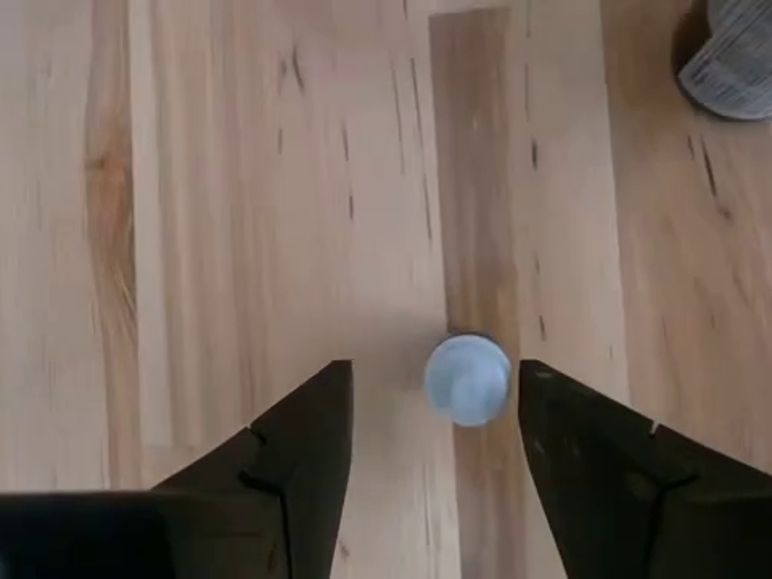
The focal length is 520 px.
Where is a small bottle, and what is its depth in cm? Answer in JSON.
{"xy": [470, 364], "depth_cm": 11.2}
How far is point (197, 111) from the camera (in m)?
0.15
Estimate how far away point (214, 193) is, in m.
0.15
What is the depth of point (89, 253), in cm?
15.0
